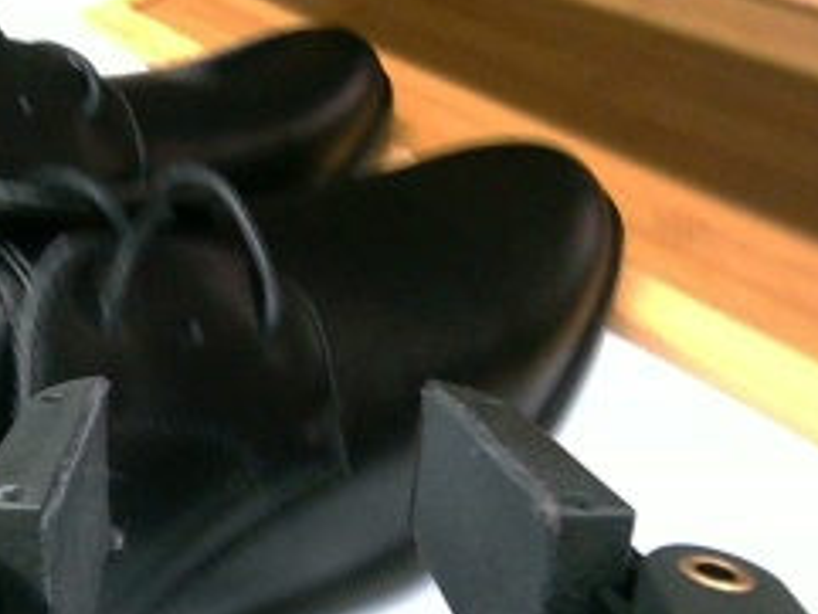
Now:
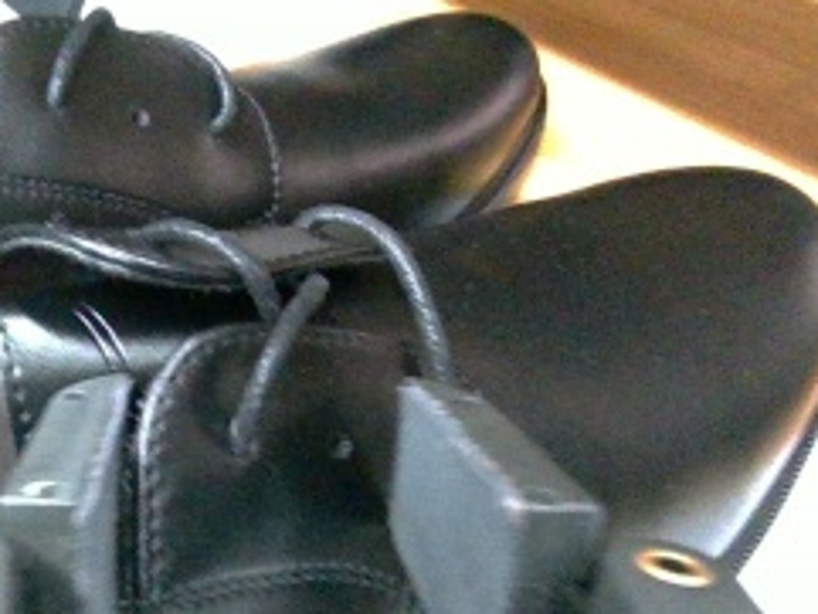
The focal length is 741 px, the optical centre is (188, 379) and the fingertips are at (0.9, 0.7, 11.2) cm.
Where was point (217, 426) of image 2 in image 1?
[90, 305]
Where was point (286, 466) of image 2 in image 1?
[148, 345]
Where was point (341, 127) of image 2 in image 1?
[203, 118]
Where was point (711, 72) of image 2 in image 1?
[527, 72]
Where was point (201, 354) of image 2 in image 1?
[77, 261]
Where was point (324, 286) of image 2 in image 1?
[165, 208]
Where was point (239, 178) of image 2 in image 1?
[111, 155]
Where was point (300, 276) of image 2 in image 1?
[142, 202]
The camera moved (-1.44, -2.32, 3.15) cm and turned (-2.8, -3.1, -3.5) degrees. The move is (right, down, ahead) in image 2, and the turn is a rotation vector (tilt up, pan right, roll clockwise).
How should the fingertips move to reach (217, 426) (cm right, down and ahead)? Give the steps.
In image 1: (90, 305)
Lens distortion: small
Corrected for the turn = (90, 305) rotated by (2.8, 3.1, 3.5) degrees = (136, 264)
Disparity in y = 264 - 426 = -162 px
Pixels from centre = 264 - 379 = -115 px
Depth = (focal length * move down - pixels from centre * move ahead) / disparity = (741 * (-2.32) - (-115) * 3.15) / (-162) = (-1719.12 - (-362.25)) / (-162) = -1356.87 / (-162) = 8.4 cm
Right of the camera = (x - centre x) * depth / focal length = (217 - 188) * 8.4 / 741 = 0.3 cm
Down from the camera = (y - centre y) * depth / focal length = (426 - 379) * 8.4 / 741 = 0.5 cm
From the fingertips = (right, down, depth) - fingertips = (0.3, 0.5, 8.4) - (0.9, 0.7, 11.2) = (-0.6, -0.2, -2.8) cm
Is that point where the fingertips would close? maybe
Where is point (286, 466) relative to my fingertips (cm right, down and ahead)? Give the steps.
In image 1: (148, 345)
Lens distortion: small
Corrected for the turn = (148, 345) rotated by (2.8, 3.1, 3.5) degrees = (191, 308)
Disparity in y = 308 - 466 = -158 px
Pixels from centre = 308 - 379 = -71 px
Depth = (focal length * move down - pixels from centre * move ahead) / disparity = (741 * (-2.32) - (-71) * 3.15) / (-158) = (-1719.12 - (-223.65)) / (-158) = -1495.47 / (-158) = 9.5 cm
Right of the camera = (x - centre x) * depth / focal length = (286 - 188) * 9.5 / 741 = 1.3 cm
Down from the camera = (y - centre y) * depth / focal length = (466 - 379) * 9.5 / 741 = 1.1 cm
From the fingertips = (right, down, depth) - fingertips = (1.3, 1.1, 9.5) - (0.9, 0.7, 11.2) = (0.4, 0.4, -1.7) cm
Is that point where the fingertips would close? yes
